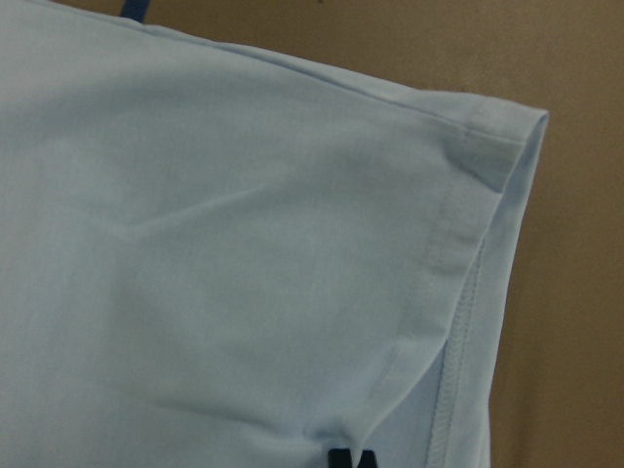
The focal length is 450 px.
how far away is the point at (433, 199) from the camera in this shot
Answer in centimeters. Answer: 18.5 centimeters
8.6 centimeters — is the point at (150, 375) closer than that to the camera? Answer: no
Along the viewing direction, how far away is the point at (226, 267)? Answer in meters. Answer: 0.180 meters
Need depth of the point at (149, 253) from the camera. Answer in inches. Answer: 7.0 inches
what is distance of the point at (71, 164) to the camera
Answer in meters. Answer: 0.181 meters
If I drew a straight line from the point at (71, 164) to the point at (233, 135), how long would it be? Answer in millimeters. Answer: 65 millimeters
